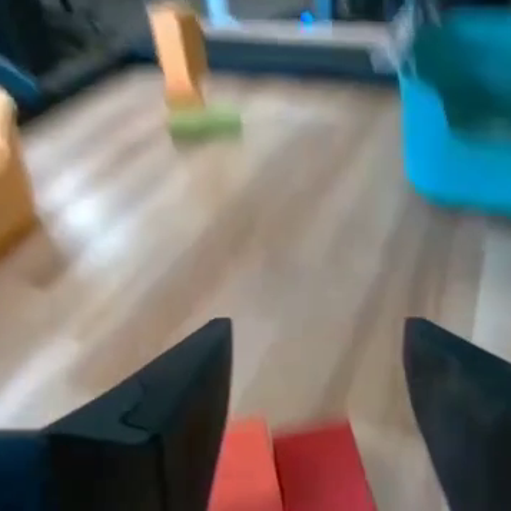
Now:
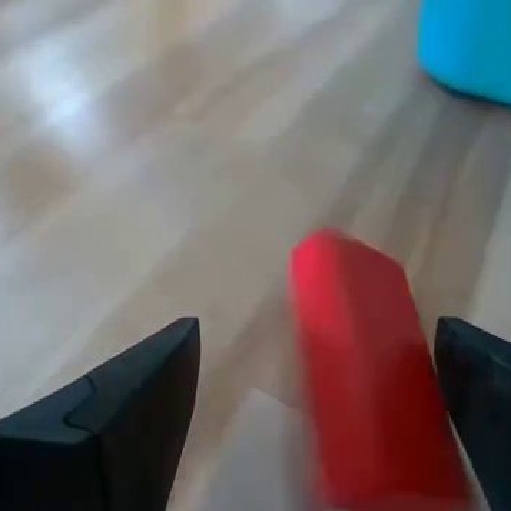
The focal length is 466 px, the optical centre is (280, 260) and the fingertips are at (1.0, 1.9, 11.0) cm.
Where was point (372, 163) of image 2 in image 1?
[388, 262]
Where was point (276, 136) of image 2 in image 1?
[320, 254]
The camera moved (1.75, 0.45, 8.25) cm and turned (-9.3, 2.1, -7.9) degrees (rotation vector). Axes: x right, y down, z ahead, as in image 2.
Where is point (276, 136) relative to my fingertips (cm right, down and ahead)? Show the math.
Match in image 1: (320, 254)
Lens distortion: small
Corrected for the turn = (320, 254) rotated by (9.3, -2.1, 7.9) degrees = (309, 182)
Disparity in y = 182 - 136 = 46 px
Pixels from centre = 182 - 260 = -78 px
Depth = (focal length · move down - pixels from centre · move ahead) / disparity = (466 · 0.45 - (-78) · 8.25) / 46 = (209.7 - (-643.5)) / 46 = 853.2 / 46 = 18.5 cm
Right of the camera = (x - centre x) · depth / focal length = (276 - 280) · 18.5 / 466 = -0.2 cm
Down from the camera = (y - centre y) · depth / focal length = (136 - 260) · 18.5 / 466 = -4.9 cm
From the fingertips = (right, down, depth) - fingertips = (-0.2, -4.9, 18.5) - (1.0, 1.9, 11.0) = (-1.2, -6.8, 7.5) cm
If I closed now, would that point be between the fingertips? no
